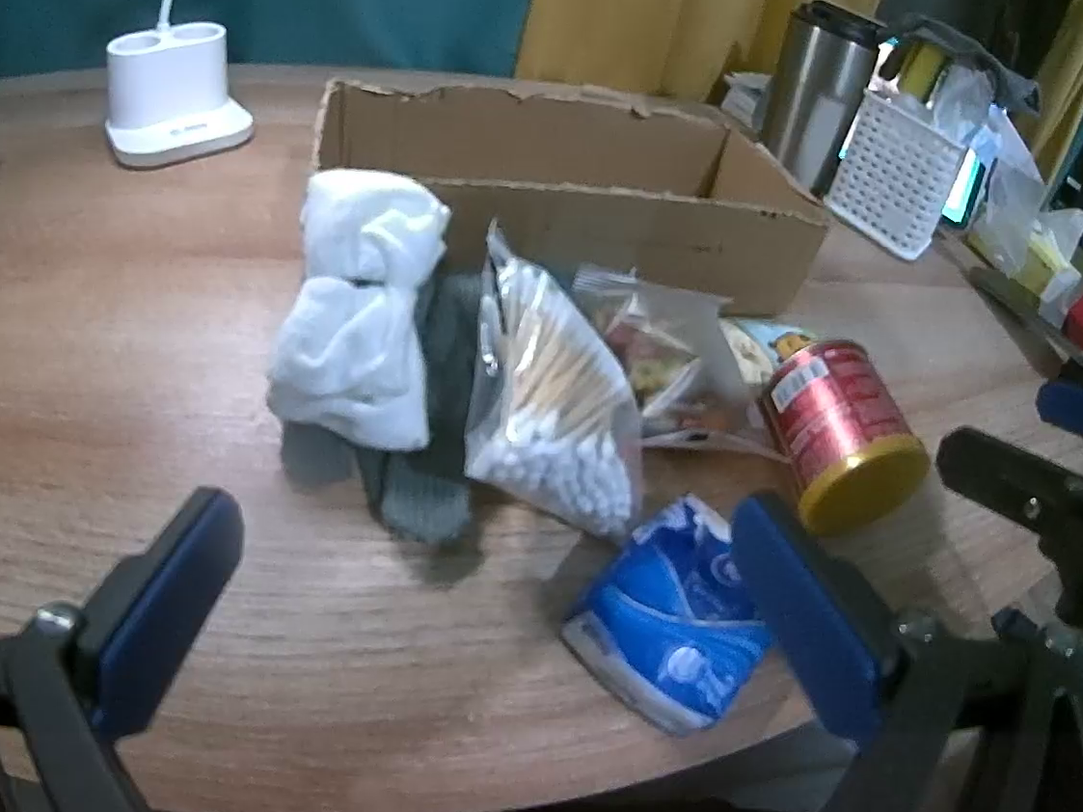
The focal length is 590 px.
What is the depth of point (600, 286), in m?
0.239
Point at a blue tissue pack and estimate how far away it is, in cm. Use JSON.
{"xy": [669, 632], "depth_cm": 14.7}
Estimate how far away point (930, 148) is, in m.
0.347
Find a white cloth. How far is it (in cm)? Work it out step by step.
Location: (369, 227)
Edges: (302, 219), (442, 235)
Apparent span = sqrt((442 - 302)^2 + (235 - 219)^2) = 141 px
Real span ≈ 4.8 cm
Distance = focal length * real span / apparent span = 590 * 4.8 / 141 = 20.1 cm
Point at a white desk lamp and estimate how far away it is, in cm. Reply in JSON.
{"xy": [172, 105], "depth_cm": 35.2}
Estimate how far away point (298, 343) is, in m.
0.179
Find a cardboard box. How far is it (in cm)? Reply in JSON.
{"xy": [717, 183], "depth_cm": 37.0}
